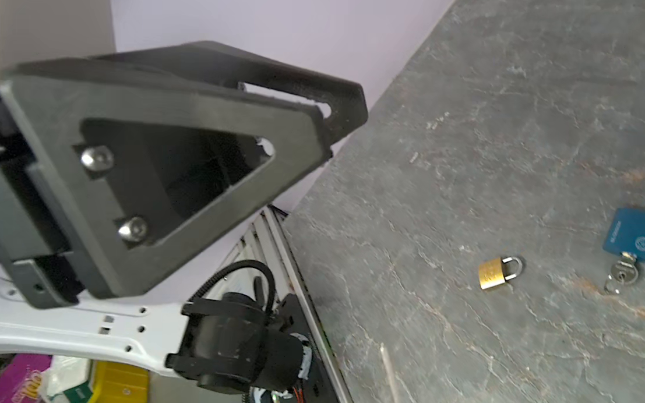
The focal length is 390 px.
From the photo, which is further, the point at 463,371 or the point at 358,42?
the point at 358,42

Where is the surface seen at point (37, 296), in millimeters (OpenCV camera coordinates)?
(-86, 28, 145)

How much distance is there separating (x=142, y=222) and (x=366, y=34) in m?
0.578

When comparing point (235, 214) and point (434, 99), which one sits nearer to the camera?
point (235, 214)

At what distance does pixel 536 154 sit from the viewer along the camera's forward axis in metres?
0.371

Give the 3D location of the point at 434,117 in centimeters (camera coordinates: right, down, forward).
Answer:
(15.6, -10.8, 52.0)

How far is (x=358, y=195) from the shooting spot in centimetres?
57.5

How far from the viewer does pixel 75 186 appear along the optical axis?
128 millimetres

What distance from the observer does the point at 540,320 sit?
0.298 meters

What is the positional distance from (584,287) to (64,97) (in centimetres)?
33.5

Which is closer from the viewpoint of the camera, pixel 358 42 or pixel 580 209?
pixel 580 209

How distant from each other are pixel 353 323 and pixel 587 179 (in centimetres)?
29.7

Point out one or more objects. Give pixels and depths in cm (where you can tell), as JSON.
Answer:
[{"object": "blue padlock", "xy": [635, 238], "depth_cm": 25.5}, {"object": "key", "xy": [390, 377]}, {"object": "small brass padlock", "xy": [495, 272], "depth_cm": 34.1}]

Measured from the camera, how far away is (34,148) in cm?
12.6

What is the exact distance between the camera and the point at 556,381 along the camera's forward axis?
0.269 meters

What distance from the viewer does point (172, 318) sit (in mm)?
425

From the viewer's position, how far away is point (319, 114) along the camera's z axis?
0.123 metres

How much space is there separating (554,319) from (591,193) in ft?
0.370
